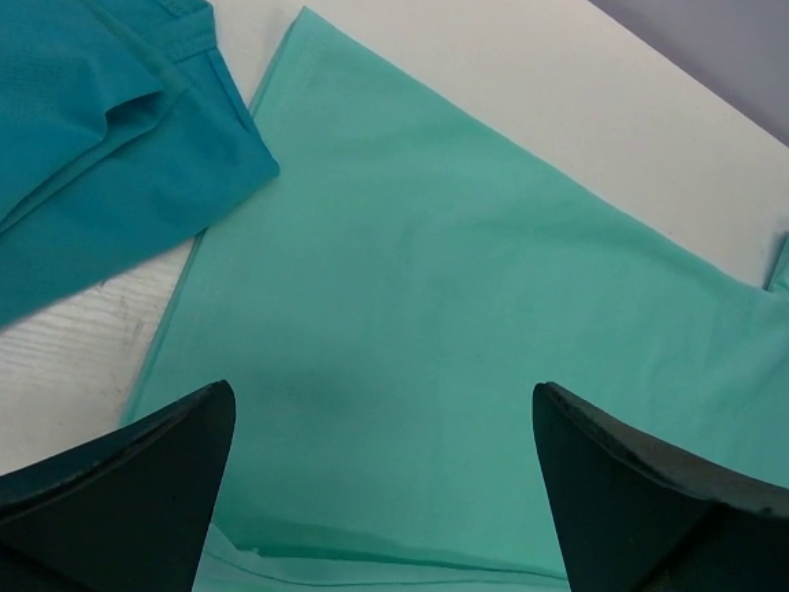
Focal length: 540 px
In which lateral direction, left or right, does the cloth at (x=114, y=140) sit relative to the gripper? left
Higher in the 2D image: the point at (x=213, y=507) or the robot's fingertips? the robot's fingertips
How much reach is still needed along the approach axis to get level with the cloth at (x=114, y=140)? 90 millimetres
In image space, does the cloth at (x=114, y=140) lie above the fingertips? yes
